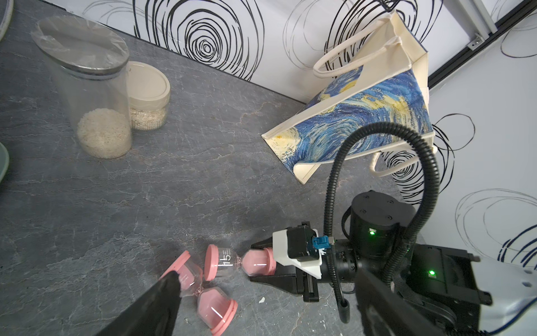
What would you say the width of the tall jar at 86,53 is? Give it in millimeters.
75 millimeters

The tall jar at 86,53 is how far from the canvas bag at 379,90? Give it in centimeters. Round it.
38 centimeters

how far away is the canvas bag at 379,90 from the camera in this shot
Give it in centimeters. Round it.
31 centimeters

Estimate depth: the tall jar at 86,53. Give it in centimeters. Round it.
18 centimeters

